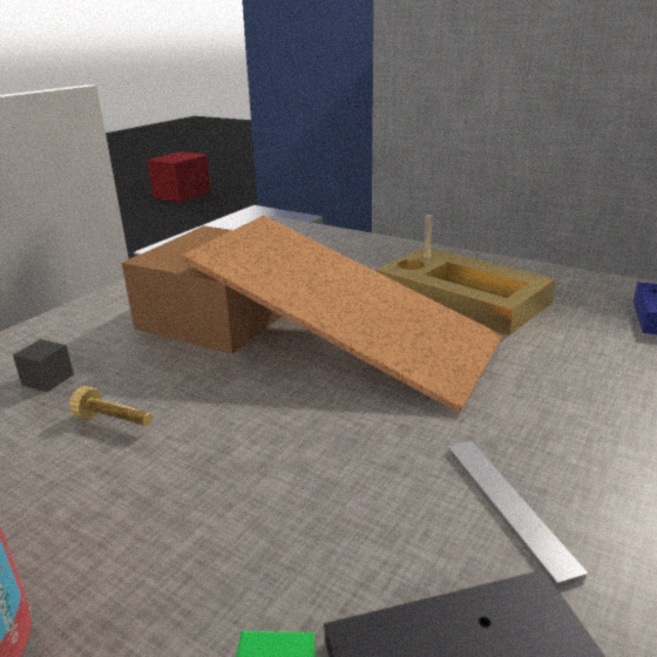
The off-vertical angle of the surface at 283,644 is 90°.
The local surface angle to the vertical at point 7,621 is 0°.
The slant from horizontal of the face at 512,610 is 0°.
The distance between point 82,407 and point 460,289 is 11.2 inches.
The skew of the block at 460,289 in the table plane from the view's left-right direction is 42°.
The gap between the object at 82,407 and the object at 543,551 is 6.6 inches.
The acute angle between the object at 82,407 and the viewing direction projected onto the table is 65°.
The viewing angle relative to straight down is 63°.
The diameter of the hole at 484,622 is 0.2 inches.
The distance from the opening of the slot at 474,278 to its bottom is 0.6 inches.
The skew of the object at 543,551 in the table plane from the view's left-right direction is 72°.
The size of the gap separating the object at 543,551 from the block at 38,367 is 10.0 inches.
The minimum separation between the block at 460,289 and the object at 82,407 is 9.4 inches.
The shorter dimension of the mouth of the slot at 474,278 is 1.4 inches.
